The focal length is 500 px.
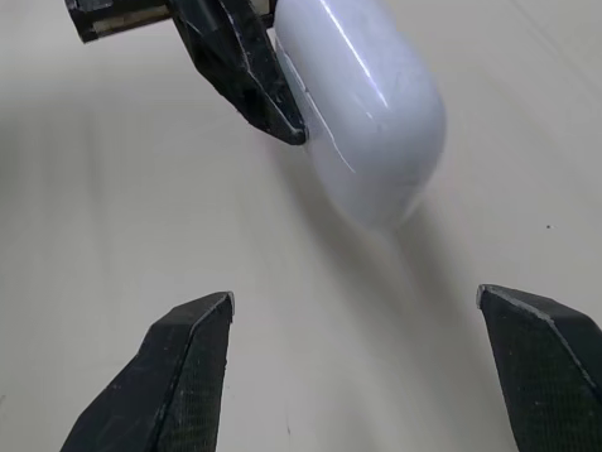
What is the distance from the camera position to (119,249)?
0.871 ft

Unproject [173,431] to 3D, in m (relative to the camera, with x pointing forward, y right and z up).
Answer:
(0.064, -0.017, -0.027)

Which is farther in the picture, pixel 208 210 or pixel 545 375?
pixel 208 210

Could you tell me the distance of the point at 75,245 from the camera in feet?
0.89

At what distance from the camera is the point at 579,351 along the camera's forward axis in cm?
6.7

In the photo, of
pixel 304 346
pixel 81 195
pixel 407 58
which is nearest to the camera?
pixel 407 58

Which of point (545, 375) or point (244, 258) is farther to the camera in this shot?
point (244, 258)

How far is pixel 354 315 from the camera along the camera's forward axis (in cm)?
22.6

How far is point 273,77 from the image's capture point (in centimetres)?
12.4

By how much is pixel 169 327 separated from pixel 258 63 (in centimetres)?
7.4

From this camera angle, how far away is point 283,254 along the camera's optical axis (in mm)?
250

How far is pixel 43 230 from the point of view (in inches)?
11.13

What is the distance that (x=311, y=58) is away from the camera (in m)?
0.12

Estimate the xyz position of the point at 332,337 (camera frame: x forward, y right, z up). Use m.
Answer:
(0.220, 0.014, -0.050)

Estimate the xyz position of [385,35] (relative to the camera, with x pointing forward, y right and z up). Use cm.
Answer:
(10.9, 1.8, 4.1)

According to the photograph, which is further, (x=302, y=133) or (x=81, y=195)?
(x=81, y=195)

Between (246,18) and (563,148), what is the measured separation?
212mm

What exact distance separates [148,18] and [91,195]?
0.513 feet

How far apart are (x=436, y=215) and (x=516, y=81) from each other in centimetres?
11.8

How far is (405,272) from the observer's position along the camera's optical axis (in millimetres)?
236

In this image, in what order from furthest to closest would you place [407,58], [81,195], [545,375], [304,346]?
1. [81,195]
2. [304,346]
3. [407,58]
4. [545,375]

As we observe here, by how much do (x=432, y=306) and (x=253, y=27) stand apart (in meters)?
0.15

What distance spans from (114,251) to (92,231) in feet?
0.07
